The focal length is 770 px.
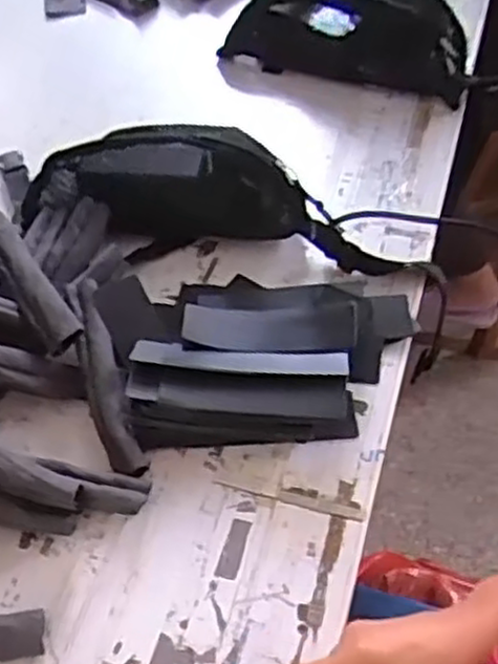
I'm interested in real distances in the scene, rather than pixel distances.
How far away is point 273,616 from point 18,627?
0.612 ft

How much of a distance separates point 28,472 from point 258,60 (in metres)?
0.631

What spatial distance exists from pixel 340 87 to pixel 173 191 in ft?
0.980

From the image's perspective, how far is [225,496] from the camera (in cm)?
61.9

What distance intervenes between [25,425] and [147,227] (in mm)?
247

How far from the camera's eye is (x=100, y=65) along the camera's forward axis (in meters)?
1.135

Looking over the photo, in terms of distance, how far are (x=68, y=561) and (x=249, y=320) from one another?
10.45 inches

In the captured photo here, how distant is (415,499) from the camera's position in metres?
1.478

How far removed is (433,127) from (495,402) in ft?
2.872

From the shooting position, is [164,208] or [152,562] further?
[164,208]

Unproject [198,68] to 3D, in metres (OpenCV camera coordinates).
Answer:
(-0.073, -0.358, 1.111)

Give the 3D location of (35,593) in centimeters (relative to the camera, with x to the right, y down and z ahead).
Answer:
(-16.5, 20.1, 56.3)

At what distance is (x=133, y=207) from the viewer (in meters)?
0.779

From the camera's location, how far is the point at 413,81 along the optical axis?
0.955 m

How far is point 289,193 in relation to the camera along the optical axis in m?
0.768

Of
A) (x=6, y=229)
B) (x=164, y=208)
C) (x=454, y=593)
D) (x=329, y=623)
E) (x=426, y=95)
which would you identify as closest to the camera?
(x=329, y=623)

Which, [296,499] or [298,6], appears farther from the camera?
[298,6]

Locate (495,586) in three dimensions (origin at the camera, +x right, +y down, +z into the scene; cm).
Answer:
(14.7, 15.4, 45.8)

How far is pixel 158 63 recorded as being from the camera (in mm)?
1108

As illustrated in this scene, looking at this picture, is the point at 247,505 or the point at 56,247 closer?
the point at 247,505

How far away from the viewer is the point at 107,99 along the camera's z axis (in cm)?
118.0

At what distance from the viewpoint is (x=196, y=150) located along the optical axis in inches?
29.83

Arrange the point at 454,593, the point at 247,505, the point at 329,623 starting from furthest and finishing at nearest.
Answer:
the point at 454,593 → the point at 247,505 → the point at 329,623
